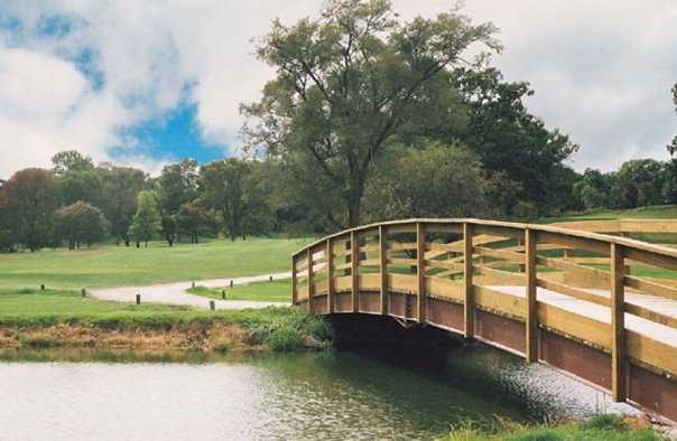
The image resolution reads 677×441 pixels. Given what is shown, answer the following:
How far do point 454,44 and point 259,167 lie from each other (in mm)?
11097

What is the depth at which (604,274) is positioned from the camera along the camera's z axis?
429 inches

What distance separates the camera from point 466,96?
223 feet

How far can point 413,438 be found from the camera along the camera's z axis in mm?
13406

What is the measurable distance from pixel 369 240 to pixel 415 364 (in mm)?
37540

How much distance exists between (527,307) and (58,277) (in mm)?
36592

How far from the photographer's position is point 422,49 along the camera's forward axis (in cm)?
3975

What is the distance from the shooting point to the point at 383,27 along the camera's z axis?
39.4 metres

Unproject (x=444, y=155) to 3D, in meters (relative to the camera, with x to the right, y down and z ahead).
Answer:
(5.79, -3.59, 45.25)

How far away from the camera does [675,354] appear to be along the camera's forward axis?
8.95 meters

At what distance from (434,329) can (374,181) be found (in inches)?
762

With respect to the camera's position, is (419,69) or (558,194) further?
(558,194)

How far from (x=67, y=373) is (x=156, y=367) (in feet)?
6.85

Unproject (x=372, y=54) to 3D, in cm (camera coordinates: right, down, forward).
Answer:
(161, -784, 3897)

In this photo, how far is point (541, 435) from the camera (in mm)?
10617

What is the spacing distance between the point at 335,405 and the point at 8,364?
9.79m

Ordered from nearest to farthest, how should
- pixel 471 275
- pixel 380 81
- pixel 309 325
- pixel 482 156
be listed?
pixel 471 275
pixel 309 325
pixel 380 81
pixel 482 156

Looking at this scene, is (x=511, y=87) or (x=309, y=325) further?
(x=511, y=87)

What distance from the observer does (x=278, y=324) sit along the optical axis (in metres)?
23.5

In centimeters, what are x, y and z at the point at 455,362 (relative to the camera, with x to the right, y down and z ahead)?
(303, 367, 2141)

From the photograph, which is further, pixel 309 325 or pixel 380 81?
pixel 380 81

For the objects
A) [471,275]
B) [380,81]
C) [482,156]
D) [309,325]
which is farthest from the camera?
[482,156]

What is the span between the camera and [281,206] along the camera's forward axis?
42.0m
